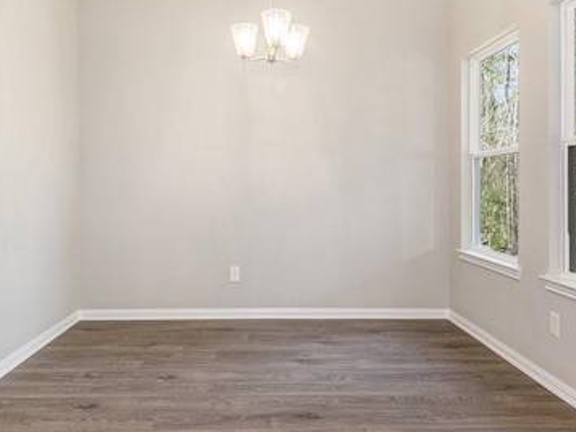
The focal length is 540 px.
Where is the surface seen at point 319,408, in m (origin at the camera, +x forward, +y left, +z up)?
(2.75, -0.15, -0.94)

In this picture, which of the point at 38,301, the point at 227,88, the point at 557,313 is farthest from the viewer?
the point at 227,88

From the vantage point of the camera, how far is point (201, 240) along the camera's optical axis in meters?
4.44

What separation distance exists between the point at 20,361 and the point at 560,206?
3309 millimetres

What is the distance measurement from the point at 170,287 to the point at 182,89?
163 centimetres

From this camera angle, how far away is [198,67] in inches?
169

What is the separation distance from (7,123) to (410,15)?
10.4ft

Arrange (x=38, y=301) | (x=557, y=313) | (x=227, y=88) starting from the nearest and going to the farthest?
(x=557, y=313), (x=38, y=301), (x=227, y=88)

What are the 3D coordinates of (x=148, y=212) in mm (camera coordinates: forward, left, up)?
(4395, 1160, 31)

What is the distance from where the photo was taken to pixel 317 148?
442cm

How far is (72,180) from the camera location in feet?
13.8

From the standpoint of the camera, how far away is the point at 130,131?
4.32m

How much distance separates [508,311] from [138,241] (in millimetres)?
2796

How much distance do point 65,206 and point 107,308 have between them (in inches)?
36.7

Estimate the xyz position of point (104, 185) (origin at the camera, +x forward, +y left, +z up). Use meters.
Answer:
(4.36, 1.52, 0.26)

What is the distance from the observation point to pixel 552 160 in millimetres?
3008

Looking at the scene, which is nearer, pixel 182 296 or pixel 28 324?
pixel 28 324

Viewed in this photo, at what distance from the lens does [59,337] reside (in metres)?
3.92

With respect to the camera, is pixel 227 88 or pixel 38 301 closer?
pixel 38 301

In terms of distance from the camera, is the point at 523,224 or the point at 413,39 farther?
the point at 413,39

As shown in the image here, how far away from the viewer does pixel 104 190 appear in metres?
4.36

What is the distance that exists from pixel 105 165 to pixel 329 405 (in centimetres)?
267

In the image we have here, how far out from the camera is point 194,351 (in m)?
3.61
